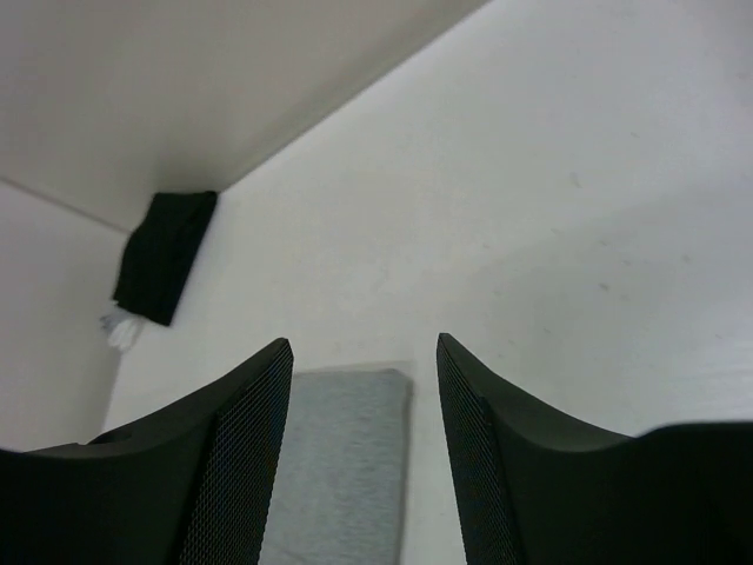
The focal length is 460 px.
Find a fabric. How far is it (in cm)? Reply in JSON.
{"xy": [160, 250], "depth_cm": 70.2}
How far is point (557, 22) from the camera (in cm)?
38.3
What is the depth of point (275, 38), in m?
0.523
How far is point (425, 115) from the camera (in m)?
0.456
